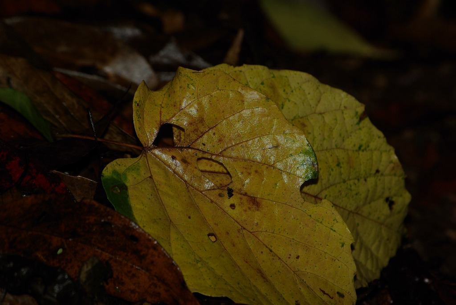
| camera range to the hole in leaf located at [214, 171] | 20 cm. |
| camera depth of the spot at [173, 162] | 20 cm. |
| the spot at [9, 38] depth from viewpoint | 25 cm. |
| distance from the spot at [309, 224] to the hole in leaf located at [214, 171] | 4 cm. |
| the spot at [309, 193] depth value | 21 cm. |
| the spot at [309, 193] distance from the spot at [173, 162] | 5 cm. |
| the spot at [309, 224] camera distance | 19 cm. |
